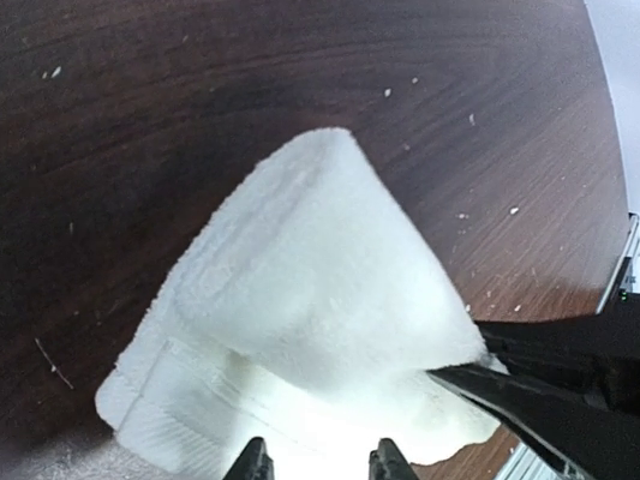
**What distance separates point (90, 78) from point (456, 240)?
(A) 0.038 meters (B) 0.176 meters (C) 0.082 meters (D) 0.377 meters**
(B)

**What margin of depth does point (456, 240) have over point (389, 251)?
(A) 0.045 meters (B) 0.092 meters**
(B)

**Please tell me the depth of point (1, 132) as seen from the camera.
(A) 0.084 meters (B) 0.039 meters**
(A)

